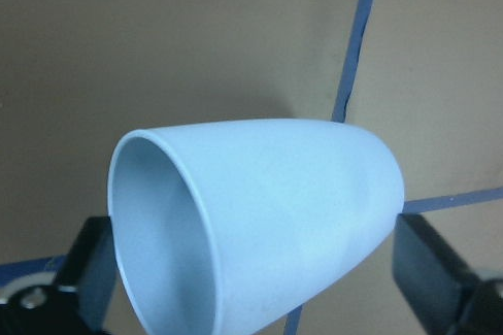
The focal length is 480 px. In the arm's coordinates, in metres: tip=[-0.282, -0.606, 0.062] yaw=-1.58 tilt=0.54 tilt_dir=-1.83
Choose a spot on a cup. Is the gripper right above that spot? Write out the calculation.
Cup: pixel (241, 216)
Going straight down, the gripper lands at: (253, 228)
Offset right in the picture ≈ -0.010 m
Offset up in the picture ≈ 0.013 m
Picture right, in the arm's axes = (cos(yaw), sin(yaw)) = (cos(-1.58), sin(-1.58)) = (-0.009, -1.000)
Picture up, in the arm's axes = (-sin(yaw), cos(yaw)) = (1.000, -0.009)
Move = offset right × picture right + offset up × picture up = -0.010 × (-0.009, -1.000) + 0.013 × (1.000, -0.009) = (0.013, 0.010) m
Target = tip + move = (-0.282, -0.606) + (0.013, 0.010) = (-0.269, -0.596) m
Distance to move = √(0.013² + 0.010²) = 0.016 m
Lined up (within 0.02 m)? 0.016 < 0.02, so yes
